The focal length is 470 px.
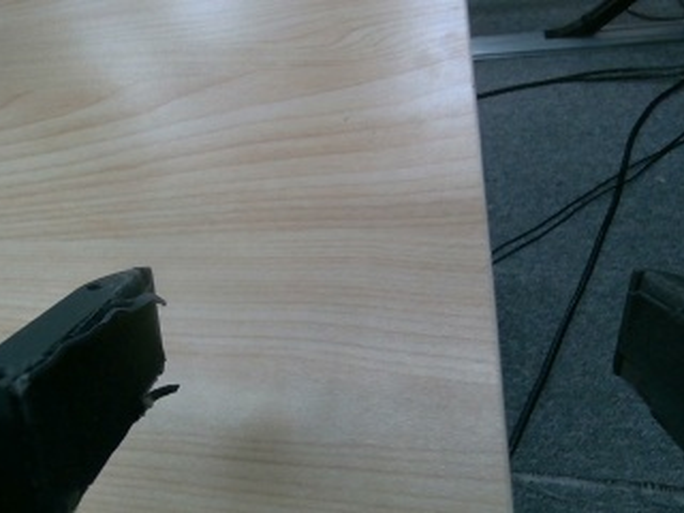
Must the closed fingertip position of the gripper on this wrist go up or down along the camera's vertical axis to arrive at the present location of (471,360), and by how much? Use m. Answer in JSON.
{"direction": "down", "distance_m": 0.019}

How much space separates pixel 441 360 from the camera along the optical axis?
112 mm

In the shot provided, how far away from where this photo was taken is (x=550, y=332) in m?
0.842

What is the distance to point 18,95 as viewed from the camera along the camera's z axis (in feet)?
0.704

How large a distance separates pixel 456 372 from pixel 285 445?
0.043 metres

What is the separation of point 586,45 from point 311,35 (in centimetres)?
137.8

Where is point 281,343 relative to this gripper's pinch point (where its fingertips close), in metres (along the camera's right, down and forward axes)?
(-0.027, 0.016, 0.010)

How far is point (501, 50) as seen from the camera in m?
1.334

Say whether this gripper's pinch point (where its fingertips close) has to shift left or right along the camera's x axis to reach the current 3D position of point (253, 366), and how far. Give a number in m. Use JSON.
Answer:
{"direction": "left", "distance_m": 0.033}

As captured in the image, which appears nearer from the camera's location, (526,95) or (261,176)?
(261,176)

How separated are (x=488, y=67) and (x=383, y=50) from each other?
1261 millimetres

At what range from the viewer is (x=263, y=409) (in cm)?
11.3

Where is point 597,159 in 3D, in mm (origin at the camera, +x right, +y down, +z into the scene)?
(584, -222, 1046)

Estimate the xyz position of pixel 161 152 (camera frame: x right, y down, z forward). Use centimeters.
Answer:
(-6.7, -3.9, 17.3)

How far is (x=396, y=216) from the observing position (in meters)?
0.139

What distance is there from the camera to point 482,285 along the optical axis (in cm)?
12.2

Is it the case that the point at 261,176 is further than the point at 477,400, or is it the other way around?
the point at 261,176

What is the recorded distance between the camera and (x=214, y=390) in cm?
11.7

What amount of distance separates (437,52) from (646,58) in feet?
4.461

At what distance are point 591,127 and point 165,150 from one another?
117.8cm

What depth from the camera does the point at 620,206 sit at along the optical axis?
3.167 ft

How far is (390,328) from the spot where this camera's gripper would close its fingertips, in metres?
0.014

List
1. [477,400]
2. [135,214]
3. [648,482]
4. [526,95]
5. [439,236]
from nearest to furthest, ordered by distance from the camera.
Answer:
[477,400]
[439,236]
[135,214]
[648,482]
[526,95]

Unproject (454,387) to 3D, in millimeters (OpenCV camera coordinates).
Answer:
(26, 31, 108)

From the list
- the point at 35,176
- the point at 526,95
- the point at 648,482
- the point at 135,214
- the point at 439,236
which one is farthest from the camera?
the point at 526,95

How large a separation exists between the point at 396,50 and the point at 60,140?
14.0 cm

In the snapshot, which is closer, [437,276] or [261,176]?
[437,276]
